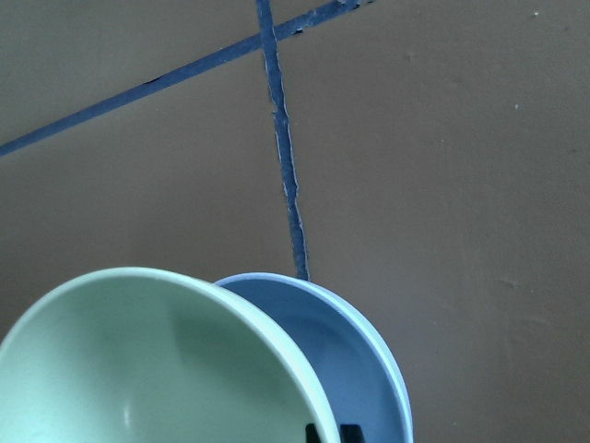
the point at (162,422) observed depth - 195 mm
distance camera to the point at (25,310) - 373 mm
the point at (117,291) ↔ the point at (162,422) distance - 67 mm
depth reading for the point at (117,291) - 178 mm
